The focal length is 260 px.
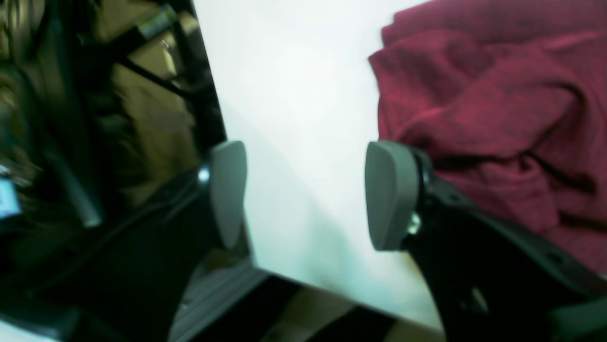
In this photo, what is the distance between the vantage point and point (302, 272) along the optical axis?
25.8 centimetres

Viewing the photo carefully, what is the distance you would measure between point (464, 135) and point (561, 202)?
0.175ft

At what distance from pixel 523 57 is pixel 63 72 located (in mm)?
469

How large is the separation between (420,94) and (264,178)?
16.4 cm

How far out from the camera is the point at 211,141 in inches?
42.83

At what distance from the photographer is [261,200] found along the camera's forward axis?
0.273 metres

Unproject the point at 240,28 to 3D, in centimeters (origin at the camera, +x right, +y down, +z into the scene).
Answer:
(-6.1, -13.1, 23.2)

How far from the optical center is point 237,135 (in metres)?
0.273

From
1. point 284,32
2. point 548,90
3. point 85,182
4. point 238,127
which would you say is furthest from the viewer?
point 85,182

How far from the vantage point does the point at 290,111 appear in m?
0.218

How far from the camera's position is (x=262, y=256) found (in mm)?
296

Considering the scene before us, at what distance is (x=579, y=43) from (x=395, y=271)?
0.533ft

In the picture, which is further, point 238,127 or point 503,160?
point 238,127

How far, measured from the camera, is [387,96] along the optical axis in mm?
163

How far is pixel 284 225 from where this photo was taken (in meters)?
0.259

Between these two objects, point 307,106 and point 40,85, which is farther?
point 40,85

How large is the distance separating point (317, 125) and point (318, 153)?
22 millimetres

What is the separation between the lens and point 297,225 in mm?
247

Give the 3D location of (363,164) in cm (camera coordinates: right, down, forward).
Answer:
(4.0, -0.7, 18.7)

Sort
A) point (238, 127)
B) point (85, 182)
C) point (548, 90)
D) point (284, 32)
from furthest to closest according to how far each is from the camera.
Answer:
point (85, 182)
point (238, 127)
point (284, 32)
point (548, 90)

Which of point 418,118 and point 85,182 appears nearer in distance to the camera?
point 418,118

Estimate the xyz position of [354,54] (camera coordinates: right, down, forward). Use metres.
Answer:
(0.030, -0.079, 0.171)

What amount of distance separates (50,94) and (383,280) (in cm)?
50.0
